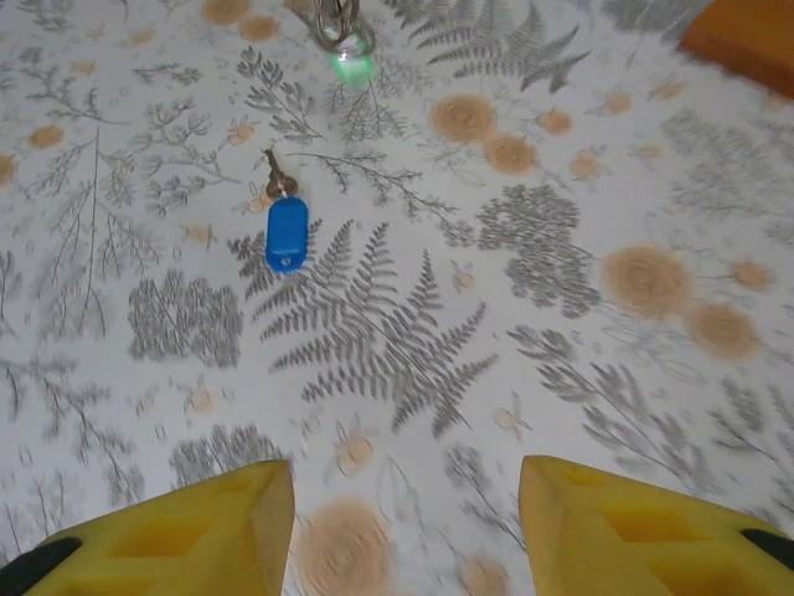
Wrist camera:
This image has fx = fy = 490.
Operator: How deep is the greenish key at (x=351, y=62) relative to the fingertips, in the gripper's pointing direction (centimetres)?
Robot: 30.3 centimetres
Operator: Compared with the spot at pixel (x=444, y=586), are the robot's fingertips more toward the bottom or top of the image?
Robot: top
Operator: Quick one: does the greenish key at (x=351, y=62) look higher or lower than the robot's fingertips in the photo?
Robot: higher
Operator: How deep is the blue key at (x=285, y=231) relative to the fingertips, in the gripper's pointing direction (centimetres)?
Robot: 18.8 centimetres
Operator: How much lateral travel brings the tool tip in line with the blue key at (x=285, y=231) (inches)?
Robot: left: 2.5 inches
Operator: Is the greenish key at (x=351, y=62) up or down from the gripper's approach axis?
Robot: up
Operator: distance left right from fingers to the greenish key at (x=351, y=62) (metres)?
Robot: left: 0.033 metres
